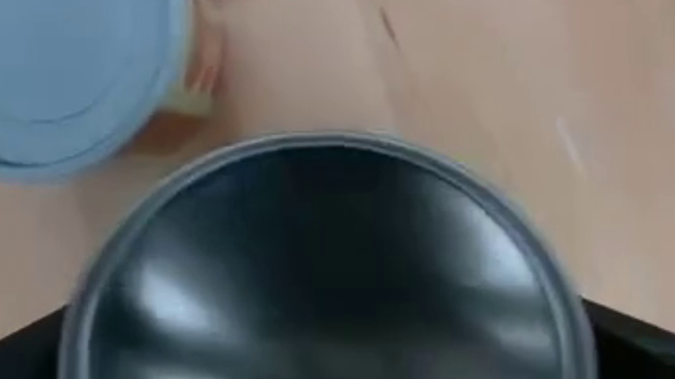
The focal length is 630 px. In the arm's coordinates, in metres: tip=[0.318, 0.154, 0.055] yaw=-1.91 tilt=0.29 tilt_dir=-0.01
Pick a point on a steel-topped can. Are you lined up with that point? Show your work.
Steel-topped can: pixel (329, 336)
Spot straight below the gripper: (338, 312)
Gap right in the image ≈ -0.001 m
Gap up in the image ≈ 0.004 m
Image right, in the arm's axes = (cos(yaw), sin(yaw)) = (cos(-1.91), sin(-1.91)) = (-0.333, -0.943)
Image up, in the arm's axes = (-sin(yaw), cos(yaw)) = (0.943, -0.333)
Move = gap right · image right + gap up · image up = -0.001 · (-0.333, -0.943) + 0.004 · (0.943, -0.333) = (0.004, 0.000) m
New position = tip + move = (0.318, 0.154) + (0.004, 0.000) = (0.322, 0.154) m
Length of the move = √(0.004² + 0.000²) = 0.004 m
Lined up (within 0.02 m)? 0.004 < 0.02, so yes
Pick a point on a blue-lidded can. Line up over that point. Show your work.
Blue-lidded can: pixel (26, 8)
Spot straight below the gripper: (338, 312)
Gap right in the image ≈ -0.065 m
Gap up in the image ≈ 0.057 m
Image right, in the arm's axes = (cos(yaw), sin(yaw)) = (cos(-1.91), sin(-1.91)) = (-0.333, -0.943)
Image up, in the arm's axes = (-sin(yaw), cos(yaw)) = (0.943, -0.333)
Move = gap right · image right + gap up · image up = -0.065 · (-0.333, -0.943) + 0.057 · (0.943, -0.333) = (0.075, 0.042) m
New position = tip + move = (0.318, 0.154) + (0.075, 0.042) = (0.393, 0.196) m
Length of the move = √(0.075² + 0.042²) = 0.086 m
Lined up before moving (within 0.02 m)? 0.086 ≥ 0.02, so no
